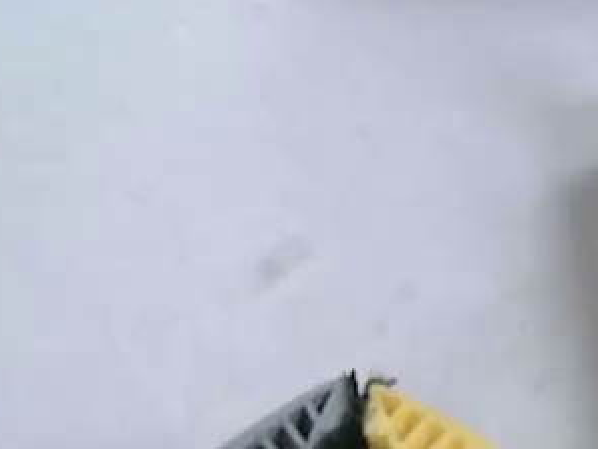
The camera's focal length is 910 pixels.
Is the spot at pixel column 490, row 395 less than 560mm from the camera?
Yes
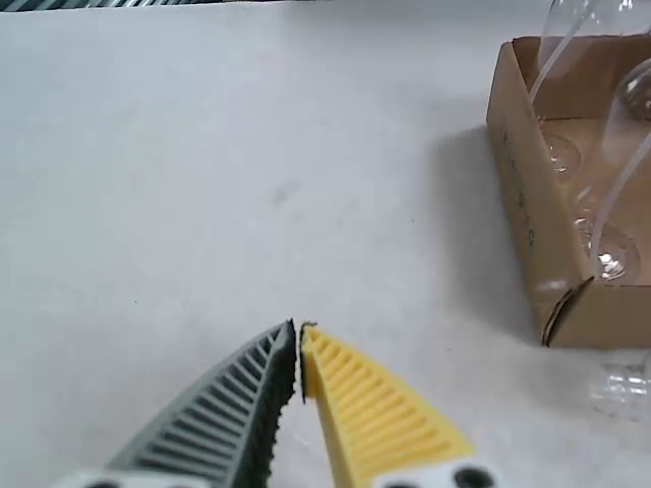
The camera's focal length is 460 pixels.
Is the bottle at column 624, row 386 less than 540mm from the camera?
Yes
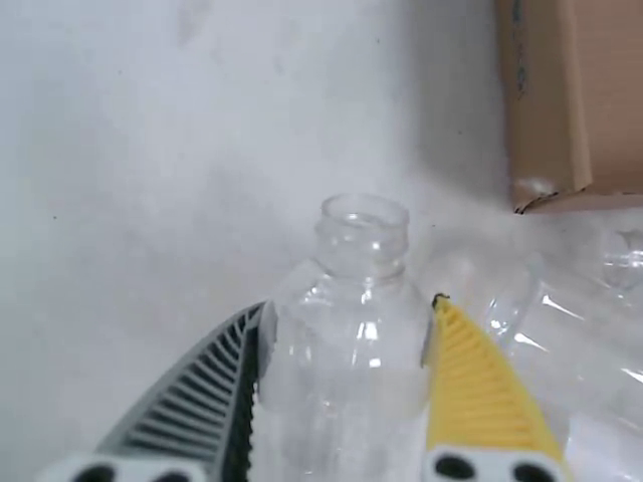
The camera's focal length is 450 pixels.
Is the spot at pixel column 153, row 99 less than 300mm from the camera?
Yes
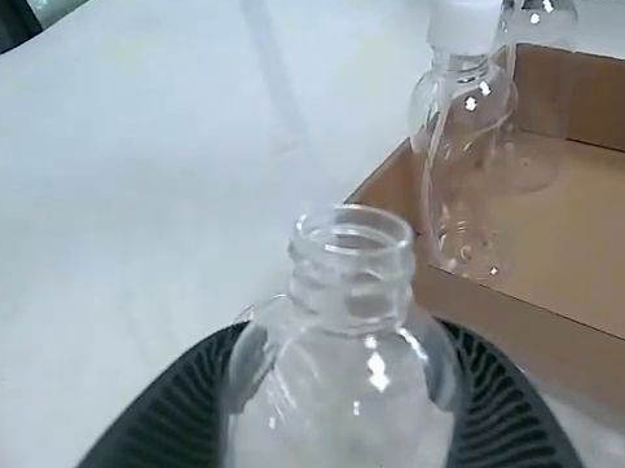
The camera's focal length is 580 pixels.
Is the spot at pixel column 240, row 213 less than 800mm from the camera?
Yes
